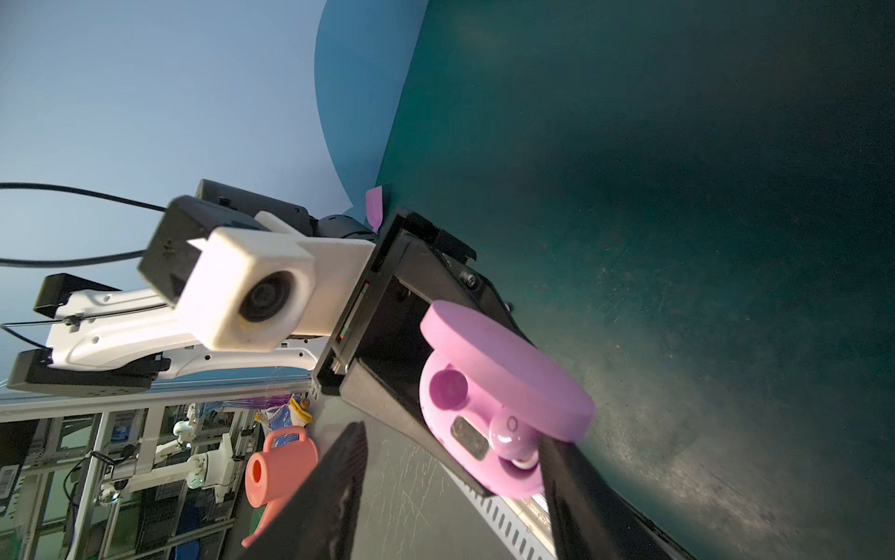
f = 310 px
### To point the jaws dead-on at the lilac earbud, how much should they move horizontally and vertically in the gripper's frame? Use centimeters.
2.0 cm right, then 0.2 cm down

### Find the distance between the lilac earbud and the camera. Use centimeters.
9.5 cm

